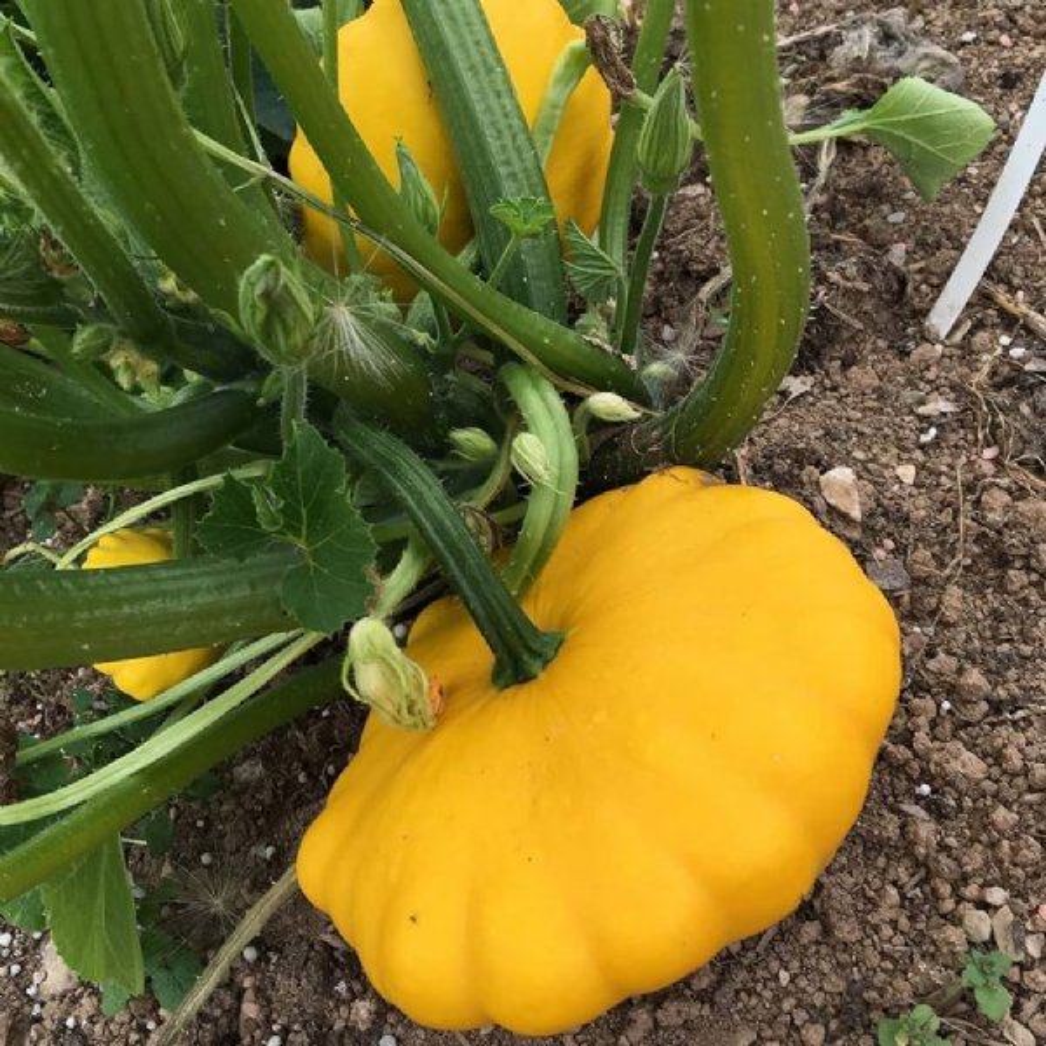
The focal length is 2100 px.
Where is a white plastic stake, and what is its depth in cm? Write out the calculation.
Position in the image: (994, 217)
Edge pixels: (938, 335), (1043, 74)
Apparent span = √((1043 - 938)² + (335 - 74)²) = 281 px
Physical span ≈ 9.8 cm
Depth = focal length × physical span / apparent span = 2100 × 9.8 / 281 = 73.2 cm
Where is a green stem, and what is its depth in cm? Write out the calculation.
Position in the image: (154, 703)
Edge pixels: (18, 766), (297, 633)
Apparent span = √((297 - 18)² + (766 - 633)²) = 309 px
Physical span ≈ 10.2 cm
Depth = focal length × physical span / apparent span = 2100 × 10.2 / 309 = 69.3 cm
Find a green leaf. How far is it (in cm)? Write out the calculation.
Position in the image: (304, 529)
Edge pixels: (271, 475), (349, 619)
Apparent span = √((349 - 271)² + (619 - 475)²) = 164 px
Physical span ≈ 4.4 cm
Depth = focal length × physical span / apparent span = 2100 × 4.4 / 164 = 56.3 cm
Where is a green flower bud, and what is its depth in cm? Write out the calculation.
Position in the image: (665, 138)
Edge pixels: (658, 194), (673, 70)
Apparent span = √((673 - 658)² + (194 - 70)²) = 125 px
Physical span ≈ 3.8 cm
Depth = focal length × physical span / apparent span = 2100 × 3.8 / 125 = 63.8 cm
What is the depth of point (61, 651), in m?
0.570
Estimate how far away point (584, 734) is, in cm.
59.8
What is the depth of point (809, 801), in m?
0.590
